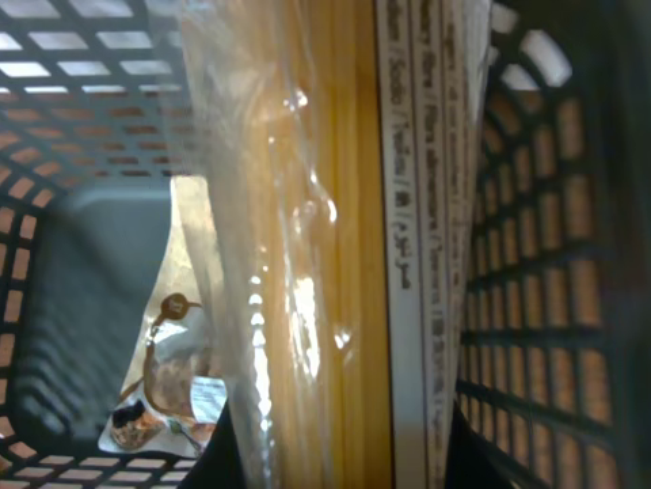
Along the camera's viewing axis, the surface at (35, 370) is 15.3 inches out.
The range from the camera to the surface at (8, 213) is 14.6 inches.
Ranking the surface at (44, 140) and the surface at (4, 27) by depth, the farther comes out as the surface at (44, 140).
